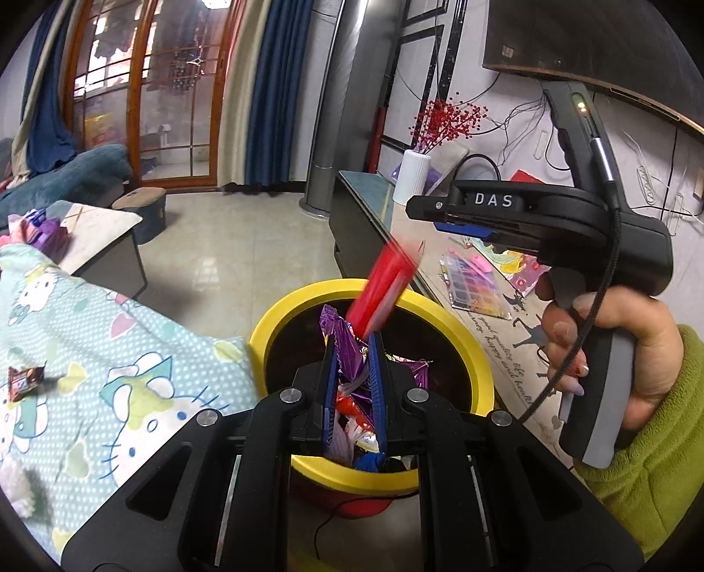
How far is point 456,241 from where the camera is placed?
74.5 cm

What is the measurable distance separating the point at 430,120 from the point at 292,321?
854mm

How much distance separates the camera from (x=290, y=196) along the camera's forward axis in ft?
6.353

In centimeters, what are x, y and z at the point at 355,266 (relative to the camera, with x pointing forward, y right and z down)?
(97.4, 1.3, -4.9)

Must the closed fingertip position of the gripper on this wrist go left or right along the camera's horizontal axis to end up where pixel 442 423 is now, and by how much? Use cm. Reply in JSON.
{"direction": "right", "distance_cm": 2.5}

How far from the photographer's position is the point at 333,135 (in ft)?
4.780

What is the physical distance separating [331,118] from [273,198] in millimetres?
733

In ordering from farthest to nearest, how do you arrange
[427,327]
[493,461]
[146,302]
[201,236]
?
[201,236] > [146,302] > [427,327] > [493,461]

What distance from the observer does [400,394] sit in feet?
0.268

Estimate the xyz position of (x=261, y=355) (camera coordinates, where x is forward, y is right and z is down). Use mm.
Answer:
(252, -90, 74)

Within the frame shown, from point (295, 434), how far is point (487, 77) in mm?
1167

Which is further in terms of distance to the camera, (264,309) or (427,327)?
(264,309)

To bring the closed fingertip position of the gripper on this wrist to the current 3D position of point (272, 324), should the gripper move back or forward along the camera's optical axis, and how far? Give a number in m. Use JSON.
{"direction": "forward", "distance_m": 0.154}

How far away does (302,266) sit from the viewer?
1270 millimetres

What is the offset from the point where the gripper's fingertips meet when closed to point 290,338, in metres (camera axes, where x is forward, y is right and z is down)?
(0.188, -0.074, 0.036)

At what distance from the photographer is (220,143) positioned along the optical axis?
1546 millimetres

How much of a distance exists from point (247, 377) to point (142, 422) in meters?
0.090

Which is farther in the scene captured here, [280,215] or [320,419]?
[280,215]

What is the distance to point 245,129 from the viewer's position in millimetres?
1488

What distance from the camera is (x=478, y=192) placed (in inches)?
4.70

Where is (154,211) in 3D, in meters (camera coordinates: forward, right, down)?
(1.148, -1.068, -0.373)

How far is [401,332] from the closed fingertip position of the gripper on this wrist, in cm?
26.5

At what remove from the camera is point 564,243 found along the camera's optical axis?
0.100m

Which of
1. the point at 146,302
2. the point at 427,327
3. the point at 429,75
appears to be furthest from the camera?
the point at 429,75

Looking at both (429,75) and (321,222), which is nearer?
(429,75)

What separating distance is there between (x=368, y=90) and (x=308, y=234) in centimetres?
97.3

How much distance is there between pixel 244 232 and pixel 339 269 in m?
0.597
